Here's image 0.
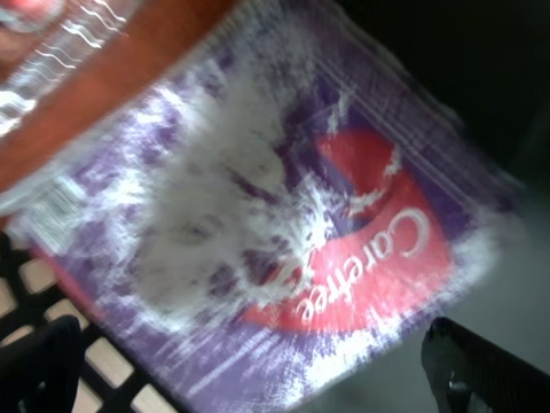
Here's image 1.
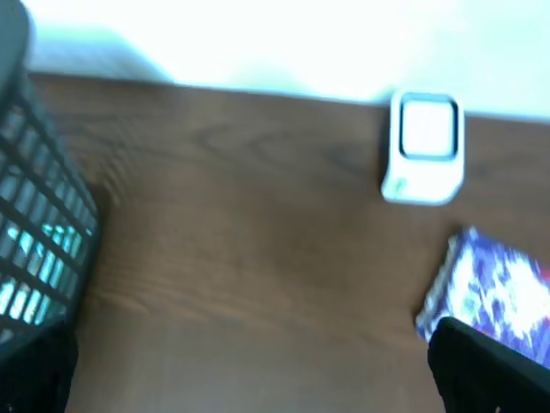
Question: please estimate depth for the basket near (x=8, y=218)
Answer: 26.0 centimeters

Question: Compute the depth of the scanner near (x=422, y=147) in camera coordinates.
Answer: 46.0 centimeters

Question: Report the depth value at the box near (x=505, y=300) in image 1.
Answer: 38.8 centimeters

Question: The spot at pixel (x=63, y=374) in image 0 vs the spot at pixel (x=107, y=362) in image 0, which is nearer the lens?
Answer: the spot at pixel (x=63, y=374) in image 0

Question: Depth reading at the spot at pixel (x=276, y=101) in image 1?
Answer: 57.1 centimeters

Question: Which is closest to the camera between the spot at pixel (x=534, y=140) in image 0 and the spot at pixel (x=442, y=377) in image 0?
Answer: the spot at pixel (x=442, y=377) in image 0

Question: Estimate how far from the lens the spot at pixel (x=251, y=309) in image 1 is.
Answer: 43.2 centimeters

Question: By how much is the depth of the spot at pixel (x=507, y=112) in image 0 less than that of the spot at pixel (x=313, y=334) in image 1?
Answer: 30.7 centimeters

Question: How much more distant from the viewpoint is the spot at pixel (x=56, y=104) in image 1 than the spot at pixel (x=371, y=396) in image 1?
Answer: 16.0 centimeters

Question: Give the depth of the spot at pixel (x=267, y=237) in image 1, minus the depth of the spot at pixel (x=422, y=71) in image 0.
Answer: 35.3 centimeters

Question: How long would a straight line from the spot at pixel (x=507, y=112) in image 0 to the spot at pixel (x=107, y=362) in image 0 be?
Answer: 20.8 centimeters

